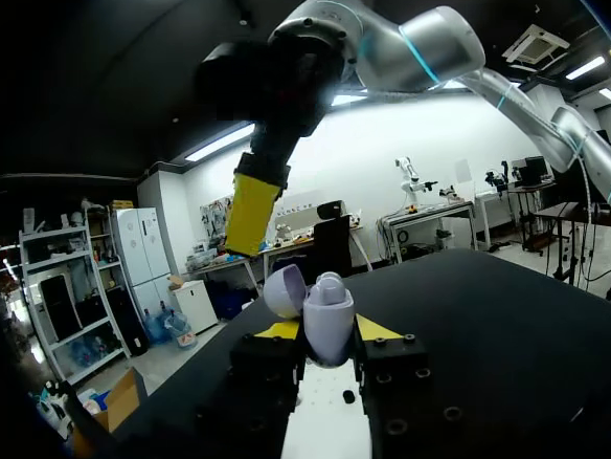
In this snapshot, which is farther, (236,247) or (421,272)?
(421,272)

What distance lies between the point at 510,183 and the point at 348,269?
242.3cm

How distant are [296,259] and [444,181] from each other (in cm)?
228.9

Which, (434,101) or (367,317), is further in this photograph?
(434,101)

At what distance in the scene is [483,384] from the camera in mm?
119

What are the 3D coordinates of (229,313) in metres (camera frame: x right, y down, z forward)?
(-1.024, 1.093, 2.648)

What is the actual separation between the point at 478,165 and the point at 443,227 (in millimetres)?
1182

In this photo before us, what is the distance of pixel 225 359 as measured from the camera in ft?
1.09

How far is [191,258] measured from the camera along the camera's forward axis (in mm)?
3057

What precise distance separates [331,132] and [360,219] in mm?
1366

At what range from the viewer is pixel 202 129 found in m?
3.08

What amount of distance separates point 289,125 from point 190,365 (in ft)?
1.43

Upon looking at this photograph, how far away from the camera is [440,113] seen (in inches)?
101.14

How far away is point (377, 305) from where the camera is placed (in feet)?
1.31

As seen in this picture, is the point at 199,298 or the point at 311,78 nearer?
the point at 311,78

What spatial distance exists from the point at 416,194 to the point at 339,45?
2.75 m

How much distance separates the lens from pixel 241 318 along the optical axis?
53.9cm

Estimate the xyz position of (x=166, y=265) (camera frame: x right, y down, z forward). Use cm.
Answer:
(-223.9, 55.4, 300.4)

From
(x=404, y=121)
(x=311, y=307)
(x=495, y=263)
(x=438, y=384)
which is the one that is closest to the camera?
(x=311, y=307)

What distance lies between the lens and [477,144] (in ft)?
7.97

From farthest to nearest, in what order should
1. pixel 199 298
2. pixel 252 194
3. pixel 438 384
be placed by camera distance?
1. pixel 199 298
2. pixel 438 384
3. pixel 252 194

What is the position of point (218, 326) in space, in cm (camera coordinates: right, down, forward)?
(-115.0, 121.7, 248.4)

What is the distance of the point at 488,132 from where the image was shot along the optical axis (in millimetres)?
2354
